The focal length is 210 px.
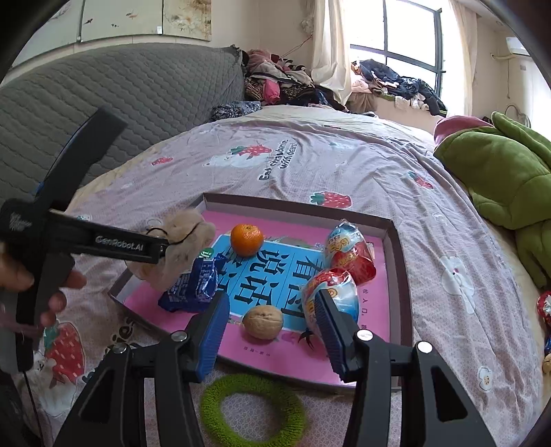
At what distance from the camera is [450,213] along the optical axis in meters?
0.322

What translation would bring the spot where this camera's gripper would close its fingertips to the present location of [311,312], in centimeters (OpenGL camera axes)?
(2.9, -2.0, -2.8)

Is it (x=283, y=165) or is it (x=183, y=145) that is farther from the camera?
(x=183, y=145)

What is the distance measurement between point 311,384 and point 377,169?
18.75 inches

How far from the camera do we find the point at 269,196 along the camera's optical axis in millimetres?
372

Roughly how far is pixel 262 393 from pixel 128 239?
0.478 feet

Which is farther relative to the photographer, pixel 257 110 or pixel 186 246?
pixel 257 110

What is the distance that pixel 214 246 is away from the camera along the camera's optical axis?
0.278 metres

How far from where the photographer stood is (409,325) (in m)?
0.148

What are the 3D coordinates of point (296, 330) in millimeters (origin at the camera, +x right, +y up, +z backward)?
(21, -84, -183)

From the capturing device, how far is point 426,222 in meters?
0.300

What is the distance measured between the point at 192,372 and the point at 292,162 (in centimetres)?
47.7

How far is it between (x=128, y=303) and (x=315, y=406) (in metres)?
0.223

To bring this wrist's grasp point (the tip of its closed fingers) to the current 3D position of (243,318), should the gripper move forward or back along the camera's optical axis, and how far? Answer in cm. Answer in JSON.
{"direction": "forward", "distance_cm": 5.1}

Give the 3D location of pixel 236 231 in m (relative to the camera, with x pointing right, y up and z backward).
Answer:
(-0.044, 0.011, -0.251)

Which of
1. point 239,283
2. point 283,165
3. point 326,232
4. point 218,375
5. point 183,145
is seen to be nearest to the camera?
point 218,375

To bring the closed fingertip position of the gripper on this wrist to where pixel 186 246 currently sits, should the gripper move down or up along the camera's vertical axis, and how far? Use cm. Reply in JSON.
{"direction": "up", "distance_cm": 3.1}

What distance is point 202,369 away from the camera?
0.066 metres

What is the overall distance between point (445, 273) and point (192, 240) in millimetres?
314

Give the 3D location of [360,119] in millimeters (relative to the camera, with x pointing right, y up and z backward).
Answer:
(523, 726, -1041)

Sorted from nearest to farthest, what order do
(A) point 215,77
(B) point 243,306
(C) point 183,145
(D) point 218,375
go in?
(D) point 218,375
(B) point 243,306
(C) point 183,145
(A) point 215,77

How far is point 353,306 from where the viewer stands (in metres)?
0.147

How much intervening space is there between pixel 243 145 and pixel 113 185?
39.0cm

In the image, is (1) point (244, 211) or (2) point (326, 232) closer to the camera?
(2) point (326, 232)

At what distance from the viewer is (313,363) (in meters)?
0.157

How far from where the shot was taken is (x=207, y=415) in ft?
0.351

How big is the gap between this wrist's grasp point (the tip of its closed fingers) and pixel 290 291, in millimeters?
92
